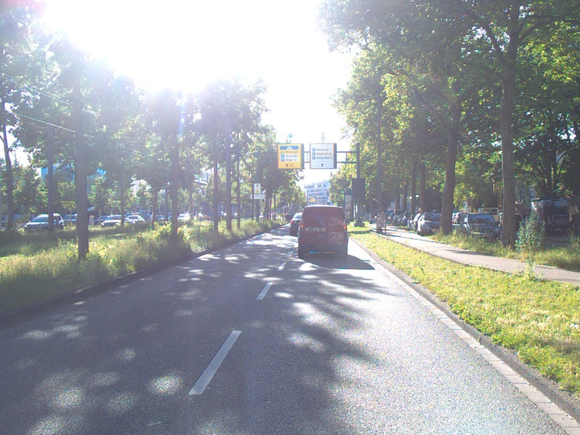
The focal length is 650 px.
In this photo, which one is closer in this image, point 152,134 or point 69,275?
point 69,275

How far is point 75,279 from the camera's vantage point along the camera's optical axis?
12376 millimetres

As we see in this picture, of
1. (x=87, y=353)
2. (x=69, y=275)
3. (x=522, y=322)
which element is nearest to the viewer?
(x=87, y=353)

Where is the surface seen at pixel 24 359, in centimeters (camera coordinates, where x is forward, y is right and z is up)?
(703, -279, -142)

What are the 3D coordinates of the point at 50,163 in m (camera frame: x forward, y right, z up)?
(41.32, -14.87, 3.19)

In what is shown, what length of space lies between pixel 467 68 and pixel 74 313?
15617 mm

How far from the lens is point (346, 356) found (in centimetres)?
701

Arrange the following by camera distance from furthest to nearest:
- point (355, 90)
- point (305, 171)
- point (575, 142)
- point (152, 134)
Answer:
1. point (305, 171)
2. point (575, 142)
3. point (355, 90)
4. point (152, 134)

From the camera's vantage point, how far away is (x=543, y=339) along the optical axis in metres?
6.85

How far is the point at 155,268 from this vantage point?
16.5 metres

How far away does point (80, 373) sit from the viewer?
6.39 meters

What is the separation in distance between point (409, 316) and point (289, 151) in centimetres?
5071

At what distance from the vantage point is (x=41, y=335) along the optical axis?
8.35 meters

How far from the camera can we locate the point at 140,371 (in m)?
6.47

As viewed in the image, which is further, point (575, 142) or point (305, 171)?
point (305, 171)

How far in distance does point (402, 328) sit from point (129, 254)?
10923 mm

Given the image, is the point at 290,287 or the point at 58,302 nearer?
the point at 58,302

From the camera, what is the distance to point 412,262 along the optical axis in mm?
17826

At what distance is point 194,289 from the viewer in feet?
42.8

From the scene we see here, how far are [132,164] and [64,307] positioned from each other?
44.5m

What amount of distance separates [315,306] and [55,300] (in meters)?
4.15

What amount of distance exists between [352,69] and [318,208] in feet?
46.6

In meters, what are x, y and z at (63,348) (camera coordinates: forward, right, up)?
(7.61, -2.58, -1.43)
